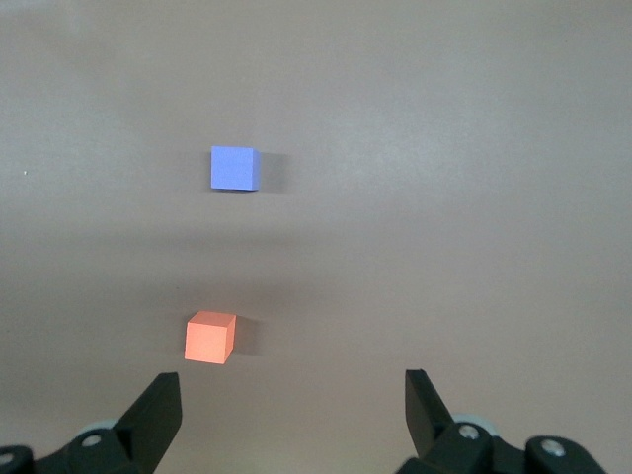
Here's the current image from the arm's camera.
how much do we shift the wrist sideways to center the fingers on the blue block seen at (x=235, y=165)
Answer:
left: 10.4cm
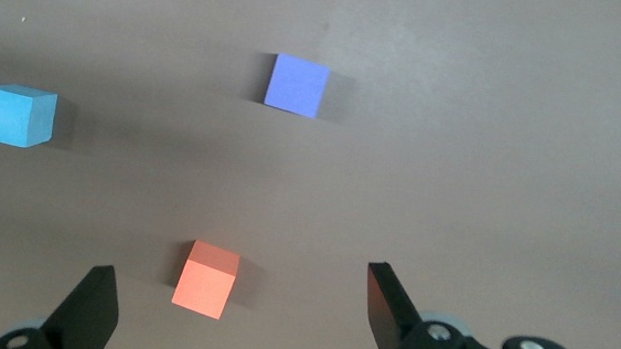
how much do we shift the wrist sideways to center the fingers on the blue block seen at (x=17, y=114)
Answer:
left: 27.6cm
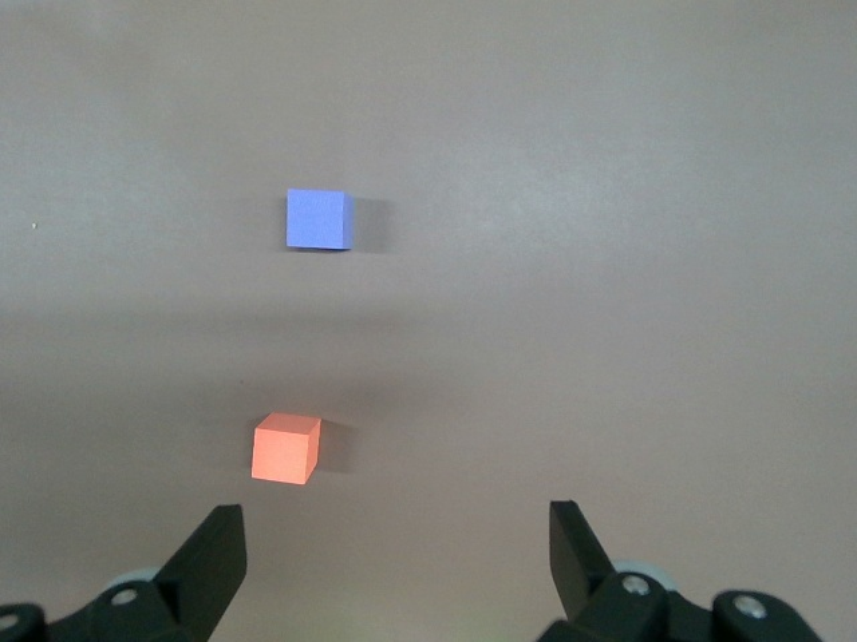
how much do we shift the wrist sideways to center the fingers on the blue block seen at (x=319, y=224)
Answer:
left: 10.4cm
